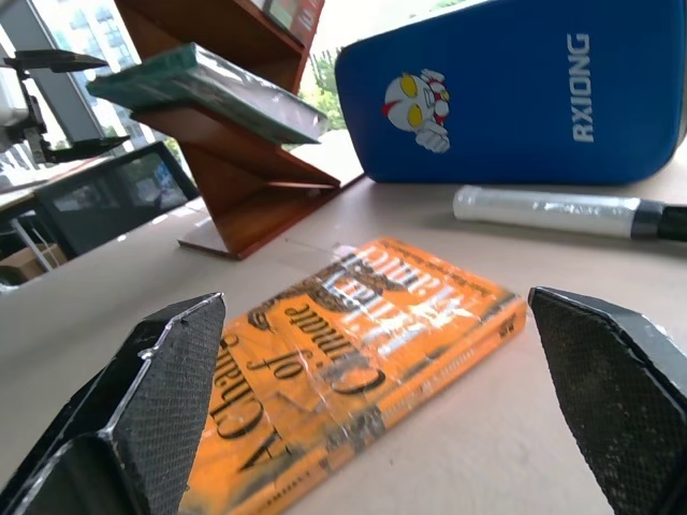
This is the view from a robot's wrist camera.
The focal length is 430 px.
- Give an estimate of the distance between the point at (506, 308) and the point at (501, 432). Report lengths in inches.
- Around 2.7 in.
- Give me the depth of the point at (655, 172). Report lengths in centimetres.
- I'd say 32.3 cm.
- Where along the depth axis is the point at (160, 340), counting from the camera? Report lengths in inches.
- Roughly 2.8 in.
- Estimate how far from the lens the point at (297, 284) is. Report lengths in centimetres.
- About 30.9 cm from the camera.
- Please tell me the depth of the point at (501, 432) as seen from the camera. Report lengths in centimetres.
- It's roughly 17.9 cm from the lens.
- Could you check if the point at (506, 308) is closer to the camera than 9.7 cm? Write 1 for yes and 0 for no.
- 0
